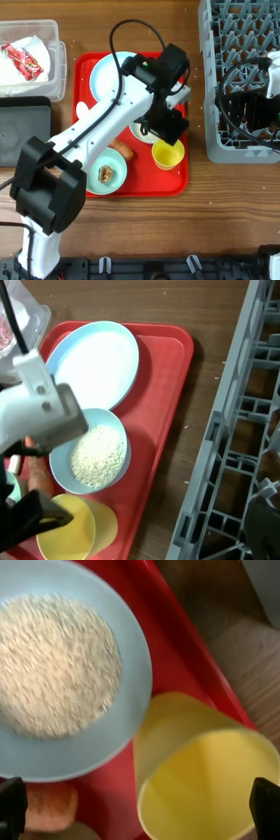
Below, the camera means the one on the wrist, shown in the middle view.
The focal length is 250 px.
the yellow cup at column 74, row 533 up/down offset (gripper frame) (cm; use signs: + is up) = -20.0
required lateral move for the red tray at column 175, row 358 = right
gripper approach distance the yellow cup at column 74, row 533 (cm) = 16.4
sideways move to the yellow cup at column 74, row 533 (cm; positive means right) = -6.8
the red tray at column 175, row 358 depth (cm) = 38.2
